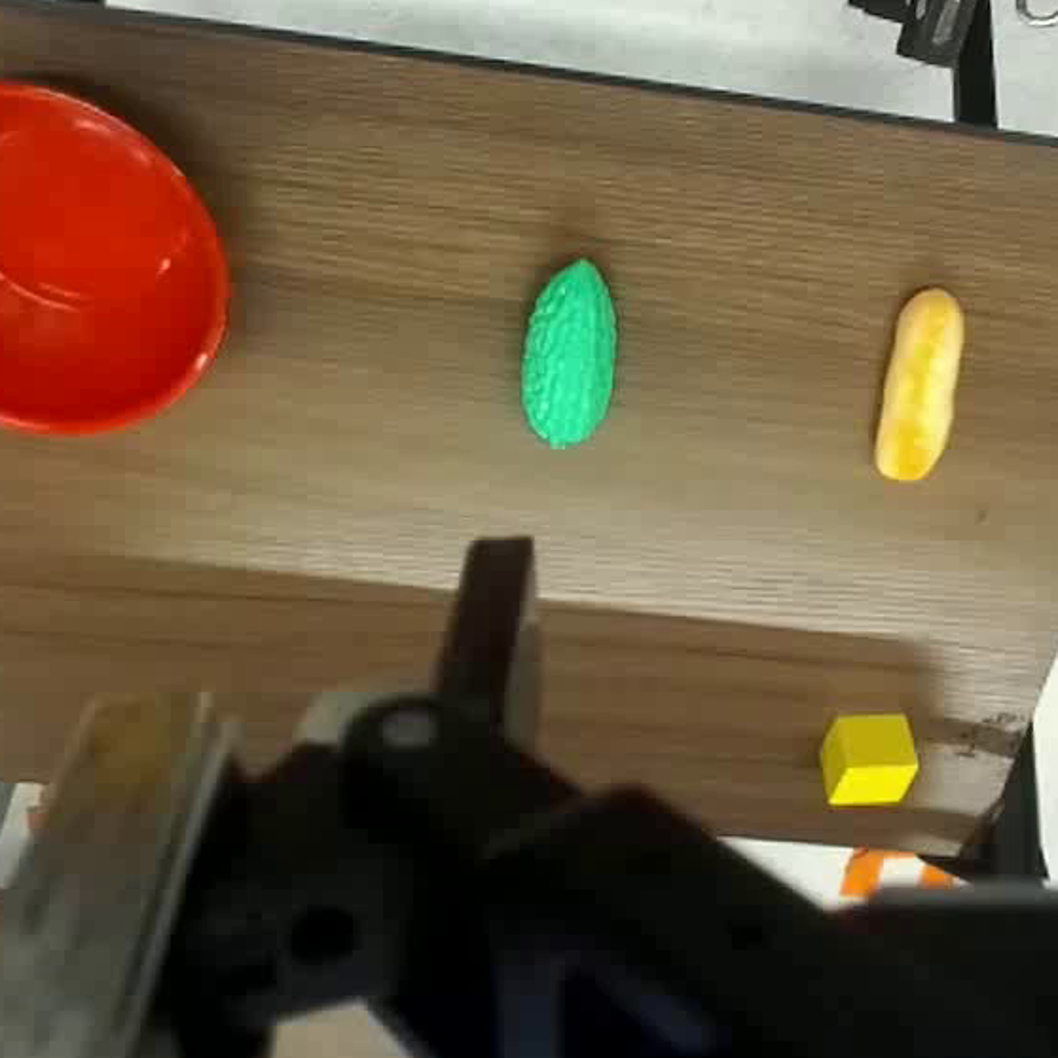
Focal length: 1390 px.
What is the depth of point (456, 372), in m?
0.668
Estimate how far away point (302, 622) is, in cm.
75.0
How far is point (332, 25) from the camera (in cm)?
122.5
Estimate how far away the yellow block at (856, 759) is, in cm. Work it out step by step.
Real span ≈ 5.5 cm
Edges: (821, 761), (916, 757)
Apparent span = sqrt((916 - 821)^2 + (761 - 757)^2) = 95 px
Depth = focal length * real span / apparent span = 1390 * 5.5 / 95 = 80.5 cm
